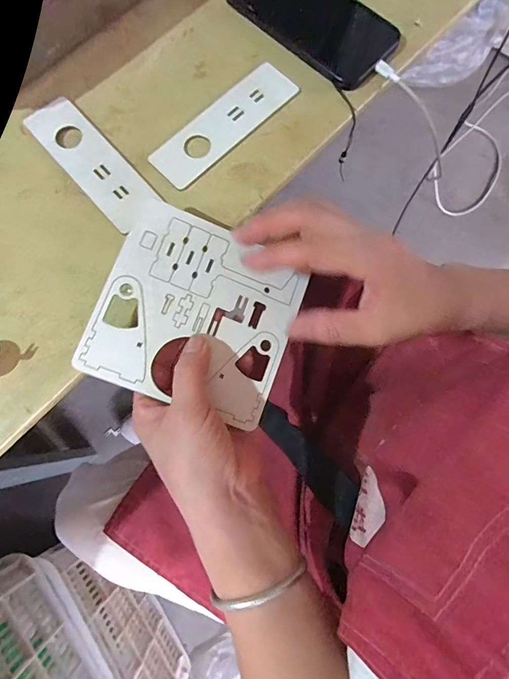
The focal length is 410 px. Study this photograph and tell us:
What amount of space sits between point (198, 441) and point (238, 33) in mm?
383

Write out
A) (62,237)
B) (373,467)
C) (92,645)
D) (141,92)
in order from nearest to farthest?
(373,467) < (62,237) < (141,92) < (92,645)

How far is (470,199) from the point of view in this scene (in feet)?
3.84

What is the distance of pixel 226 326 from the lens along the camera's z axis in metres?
0.32

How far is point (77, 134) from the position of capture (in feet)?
1.18

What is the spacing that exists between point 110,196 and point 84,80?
133 millimetres

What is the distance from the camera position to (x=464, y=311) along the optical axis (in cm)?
28.2

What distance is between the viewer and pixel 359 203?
1.21m

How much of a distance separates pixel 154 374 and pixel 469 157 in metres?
1.25

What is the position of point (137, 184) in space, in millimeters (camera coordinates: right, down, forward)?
(-100, -132, 347)

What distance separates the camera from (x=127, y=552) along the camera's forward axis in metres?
0.48

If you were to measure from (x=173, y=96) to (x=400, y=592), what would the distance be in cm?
42.1

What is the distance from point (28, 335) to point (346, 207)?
3.464 ft

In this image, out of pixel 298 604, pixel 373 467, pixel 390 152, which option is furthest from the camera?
pixel 390 152

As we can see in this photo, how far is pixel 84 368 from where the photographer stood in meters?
0.29

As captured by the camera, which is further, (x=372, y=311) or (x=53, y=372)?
(x=53, y=372)

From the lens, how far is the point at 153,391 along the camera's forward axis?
0.30 meters

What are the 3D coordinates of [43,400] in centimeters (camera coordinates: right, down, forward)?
(-16.0, 4.6, 30.8)

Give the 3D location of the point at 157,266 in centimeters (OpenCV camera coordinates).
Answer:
(-7.4, -5.5, 30.9)

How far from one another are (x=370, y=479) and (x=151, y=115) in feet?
1.20

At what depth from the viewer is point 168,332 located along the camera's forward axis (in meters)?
0.31

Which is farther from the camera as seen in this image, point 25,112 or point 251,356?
point 25,112

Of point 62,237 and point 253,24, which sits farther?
point 253,24
